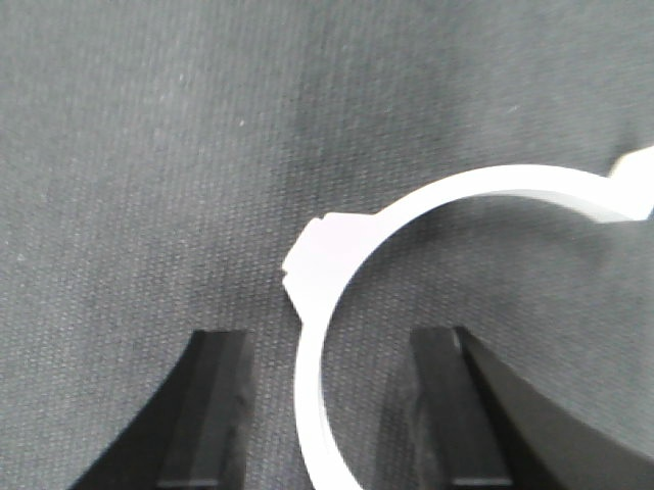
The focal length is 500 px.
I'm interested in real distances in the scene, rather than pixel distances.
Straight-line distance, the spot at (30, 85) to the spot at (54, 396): 11.2 centimeters.
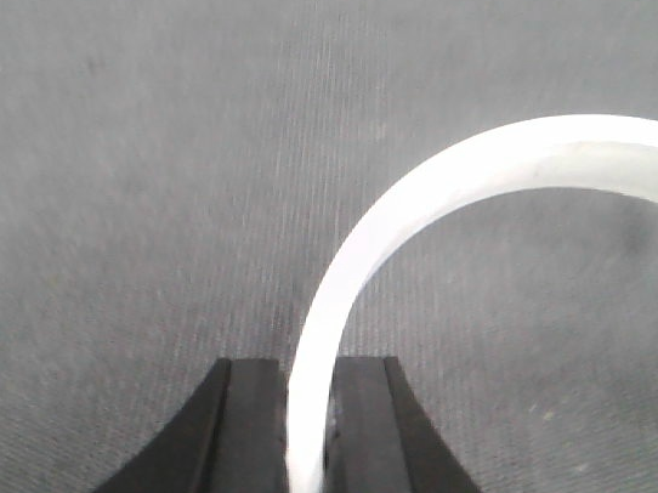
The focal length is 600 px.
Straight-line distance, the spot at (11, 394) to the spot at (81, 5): 19.1 centimeters.
